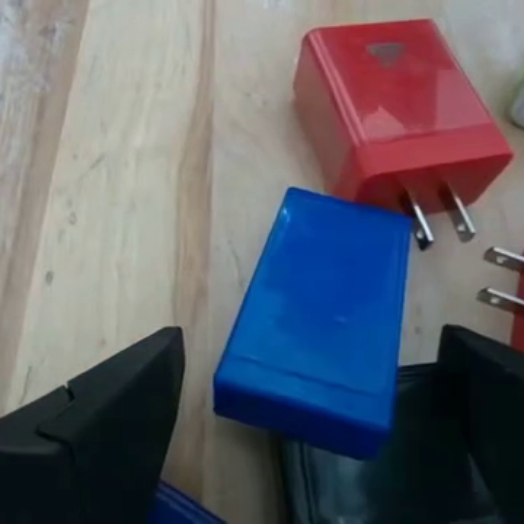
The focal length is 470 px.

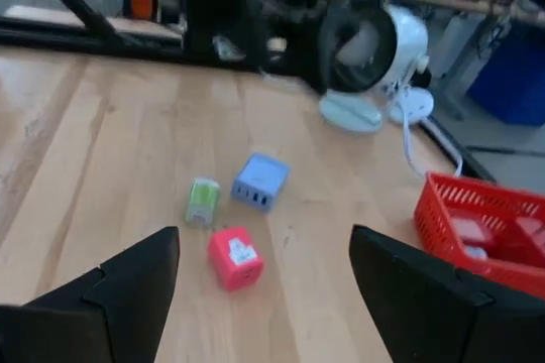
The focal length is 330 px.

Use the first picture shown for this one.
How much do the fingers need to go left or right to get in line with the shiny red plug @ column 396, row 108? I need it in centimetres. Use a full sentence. I need to move sideways to line up with the shiny red plug @ column 396, row 108, and the move is 2.5 cm to the right.
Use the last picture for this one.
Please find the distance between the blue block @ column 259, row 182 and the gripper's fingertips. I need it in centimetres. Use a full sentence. From the fingertips, the distance to the blue block @ column 259, row 182 comes to 22.0 cm.
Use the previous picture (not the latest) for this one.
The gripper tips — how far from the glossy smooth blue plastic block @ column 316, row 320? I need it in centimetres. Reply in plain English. Distance from the fingertips to the glossy smooth blue plastic block @ column 316, row 320: 1.4 cm.
